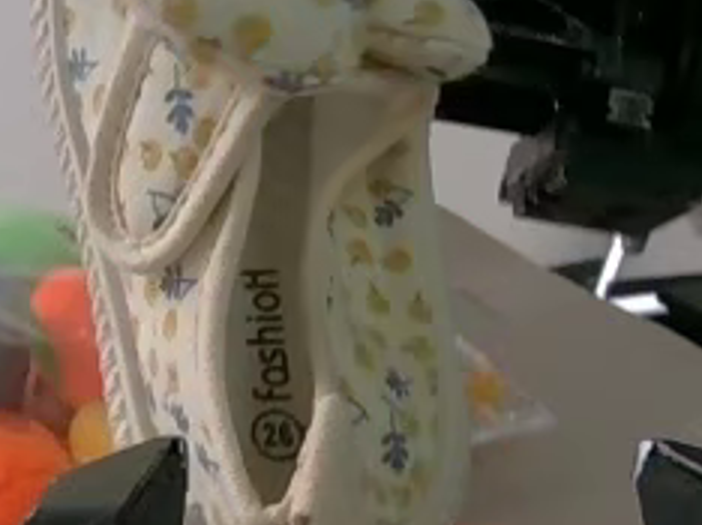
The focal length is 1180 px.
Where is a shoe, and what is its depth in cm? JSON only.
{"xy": [247, 37], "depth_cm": 18.1}
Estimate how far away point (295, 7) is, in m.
0.182
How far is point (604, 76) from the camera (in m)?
0.228
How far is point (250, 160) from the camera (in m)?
0.200
